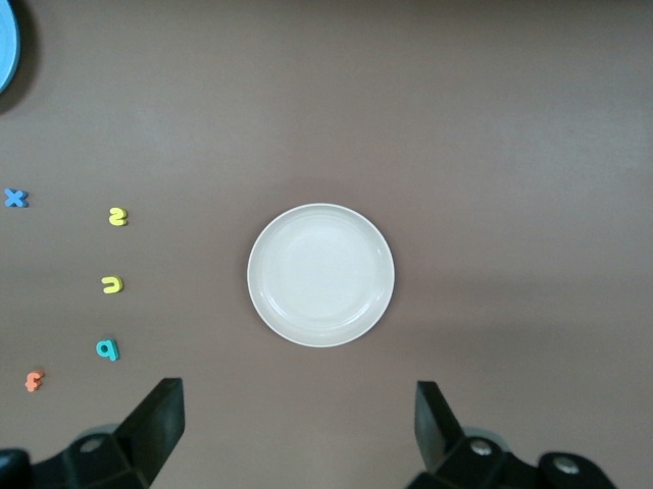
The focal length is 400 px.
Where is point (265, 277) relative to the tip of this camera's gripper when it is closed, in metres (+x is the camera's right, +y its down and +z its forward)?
(-0.077, -0.016, 0.384)

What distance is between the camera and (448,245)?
1.800 feet

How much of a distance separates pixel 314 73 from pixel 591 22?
0.36 metres

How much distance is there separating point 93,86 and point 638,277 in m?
0.80

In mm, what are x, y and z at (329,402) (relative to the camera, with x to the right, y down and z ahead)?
(0, 232, 581)

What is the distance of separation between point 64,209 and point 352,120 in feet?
1.38

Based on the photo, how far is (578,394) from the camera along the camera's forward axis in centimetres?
57.4

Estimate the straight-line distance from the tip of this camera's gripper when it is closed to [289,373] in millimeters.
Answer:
434

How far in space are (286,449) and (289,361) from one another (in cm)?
14.1

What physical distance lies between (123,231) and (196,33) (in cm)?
28.7

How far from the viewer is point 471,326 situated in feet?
1.85

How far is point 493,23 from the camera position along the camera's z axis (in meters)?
0.51

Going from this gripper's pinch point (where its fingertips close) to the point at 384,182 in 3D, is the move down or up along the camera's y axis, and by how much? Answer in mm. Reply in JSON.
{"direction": "up", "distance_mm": 146}

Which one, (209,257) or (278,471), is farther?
(278,471)

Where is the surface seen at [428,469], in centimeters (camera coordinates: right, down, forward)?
(3.3, 7.5, 13.2)

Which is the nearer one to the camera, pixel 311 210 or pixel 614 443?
pixel 311 210

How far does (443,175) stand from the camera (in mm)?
536

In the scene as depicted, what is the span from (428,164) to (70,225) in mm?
505

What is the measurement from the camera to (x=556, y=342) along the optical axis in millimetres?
564

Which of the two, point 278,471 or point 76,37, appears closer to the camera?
point 76,37

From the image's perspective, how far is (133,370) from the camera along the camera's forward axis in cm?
58.0

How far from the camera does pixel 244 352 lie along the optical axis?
57.4 cm

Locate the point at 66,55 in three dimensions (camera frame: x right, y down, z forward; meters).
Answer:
(-0.351, -0.255, 0.523)

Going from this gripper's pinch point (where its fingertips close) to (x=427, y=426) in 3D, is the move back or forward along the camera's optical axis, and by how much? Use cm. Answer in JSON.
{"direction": "back", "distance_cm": 3.4}

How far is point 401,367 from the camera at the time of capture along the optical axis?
57.2cm
